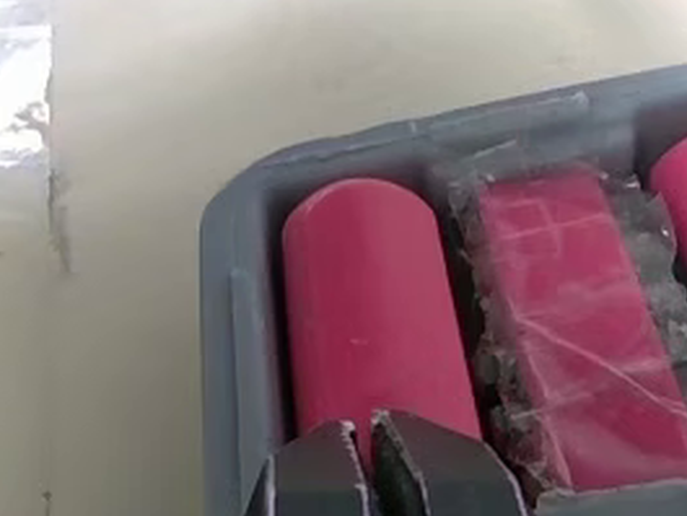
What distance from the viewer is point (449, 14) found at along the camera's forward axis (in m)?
0.182

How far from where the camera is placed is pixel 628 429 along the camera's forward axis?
0.109 meters

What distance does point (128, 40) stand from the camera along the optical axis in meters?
0.196

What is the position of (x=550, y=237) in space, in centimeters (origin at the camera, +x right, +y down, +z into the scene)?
(2.5, -0.2, 12.7)

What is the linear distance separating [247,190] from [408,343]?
36 mm

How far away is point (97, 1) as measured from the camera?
0.206 metres

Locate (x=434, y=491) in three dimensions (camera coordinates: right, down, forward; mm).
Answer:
(7, 18, 79)

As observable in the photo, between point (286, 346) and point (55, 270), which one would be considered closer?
point (286, 346)

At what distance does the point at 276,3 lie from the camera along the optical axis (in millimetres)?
194

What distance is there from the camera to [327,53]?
18.2cm

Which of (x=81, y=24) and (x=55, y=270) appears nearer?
(x=55, y=270)

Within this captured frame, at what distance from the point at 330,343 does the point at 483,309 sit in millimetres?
19

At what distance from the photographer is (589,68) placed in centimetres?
16.6

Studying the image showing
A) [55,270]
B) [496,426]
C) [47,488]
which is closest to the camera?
[496,426]

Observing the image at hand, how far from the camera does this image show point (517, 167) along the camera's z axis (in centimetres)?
13.7

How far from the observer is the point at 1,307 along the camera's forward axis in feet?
0.520

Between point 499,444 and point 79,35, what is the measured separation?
129 mm

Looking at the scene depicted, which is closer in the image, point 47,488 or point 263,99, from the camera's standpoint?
point 47,488

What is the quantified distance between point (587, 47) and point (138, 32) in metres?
0.082

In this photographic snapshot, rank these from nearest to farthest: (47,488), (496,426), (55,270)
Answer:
(496,426) → (47,488) → (55,270)

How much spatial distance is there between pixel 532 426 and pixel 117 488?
5.6 centimetres

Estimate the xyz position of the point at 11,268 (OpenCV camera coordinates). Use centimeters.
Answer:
(-5.4, 0.2, 16.4)
